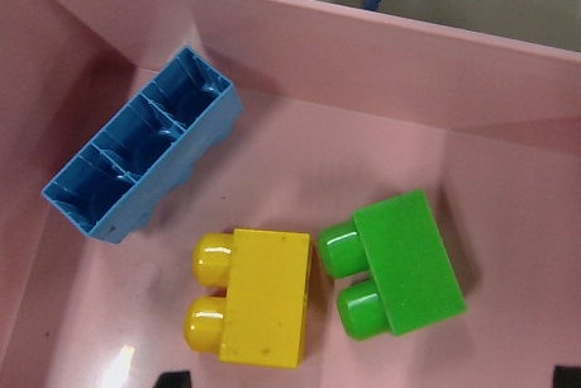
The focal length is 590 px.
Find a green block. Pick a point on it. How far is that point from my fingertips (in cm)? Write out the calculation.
Where the fingertips would meet: pixel (368, 382), depth ≈ 16.0 cm
Green block: pixel (391, 240), depth ≈ 28.7 cm
Ahead = object depth - fingertip depth = 28.7 - 16.0 = 12.7 cm
Right of the fingertips ≈ 2.1 cm
Down from the fingertips ≈ -2.3 cm
Straight-line distance = √(ahead² + right² + down²) = √(12.7² + 2.1² + (-2.3)²) = 13.1 cm
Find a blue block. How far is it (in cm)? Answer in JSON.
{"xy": [143, 154], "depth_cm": 30.2}
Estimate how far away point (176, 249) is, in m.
0.320
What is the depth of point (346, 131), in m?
0.334
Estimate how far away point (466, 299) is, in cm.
31.5
